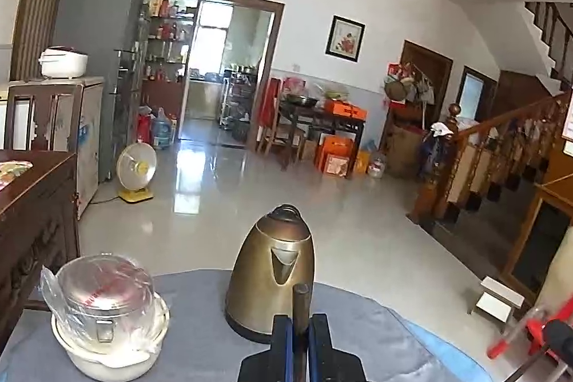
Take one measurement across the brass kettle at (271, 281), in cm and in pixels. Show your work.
Actual span: about 24.1 cm
Endpoints: (252, 340), (296, 208)
Span in the image = sqrt((296 - 252)^2 + (340 - 208)^2) = 139 px
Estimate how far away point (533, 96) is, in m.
4.169
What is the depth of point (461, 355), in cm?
63.5
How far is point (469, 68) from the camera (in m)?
4.684
